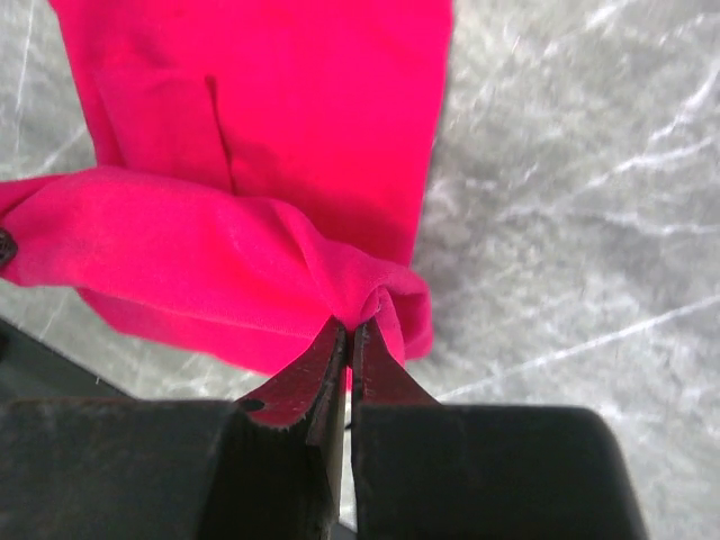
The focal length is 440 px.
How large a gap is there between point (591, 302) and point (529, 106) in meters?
0.131

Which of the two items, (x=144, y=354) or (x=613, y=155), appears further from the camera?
(x=144, y=354)

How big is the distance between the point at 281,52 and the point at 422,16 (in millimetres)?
75

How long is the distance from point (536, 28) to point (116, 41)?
0.223 meters

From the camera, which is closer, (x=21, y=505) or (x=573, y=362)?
(x=21, y=505)

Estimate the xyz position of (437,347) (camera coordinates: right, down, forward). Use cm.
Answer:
(4.8, 5.6, 31.0)

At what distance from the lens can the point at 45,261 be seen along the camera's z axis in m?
0.191

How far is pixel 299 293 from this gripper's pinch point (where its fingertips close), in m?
0.025

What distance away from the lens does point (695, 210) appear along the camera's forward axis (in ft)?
0.822

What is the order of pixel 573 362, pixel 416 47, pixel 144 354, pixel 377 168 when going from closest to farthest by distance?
1. pixel 416 47
2. pixel 377 168
3. pixel 573 362
4. pixel 144 354

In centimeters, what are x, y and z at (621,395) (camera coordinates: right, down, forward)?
(18.0, 9.1, 31.1)

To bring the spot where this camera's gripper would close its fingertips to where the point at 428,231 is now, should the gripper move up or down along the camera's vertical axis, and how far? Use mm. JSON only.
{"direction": "up", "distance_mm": 41}

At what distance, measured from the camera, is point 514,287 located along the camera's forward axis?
28.4 cm

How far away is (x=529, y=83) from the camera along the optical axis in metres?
0.232

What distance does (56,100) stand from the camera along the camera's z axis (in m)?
0.263

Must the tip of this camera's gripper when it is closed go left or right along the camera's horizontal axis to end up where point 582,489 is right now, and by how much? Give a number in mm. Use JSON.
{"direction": "right", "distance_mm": 20}

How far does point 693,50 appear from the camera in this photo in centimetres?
21.7

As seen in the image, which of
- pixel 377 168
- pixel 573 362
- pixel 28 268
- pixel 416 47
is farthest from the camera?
pixel 573 362

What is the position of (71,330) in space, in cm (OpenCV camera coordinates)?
(-23.3, 4.9, 34.2)

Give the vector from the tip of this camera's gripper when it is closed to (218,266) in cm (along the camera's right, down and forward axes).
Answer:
(-5.5, -1.9, 2.6)

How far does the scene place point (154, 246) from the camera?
18.1 cm

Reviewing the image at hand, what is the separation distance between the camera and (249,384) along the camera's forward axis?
0.345m

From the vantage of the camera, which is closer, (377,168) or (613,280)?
(377,168)

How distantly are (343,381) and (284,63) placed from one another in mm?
201

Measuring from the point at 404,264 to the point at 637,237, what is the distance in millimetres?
140

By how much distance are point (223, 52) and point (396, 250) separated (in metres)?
0.144

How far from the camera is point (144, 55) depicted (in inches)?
9.42
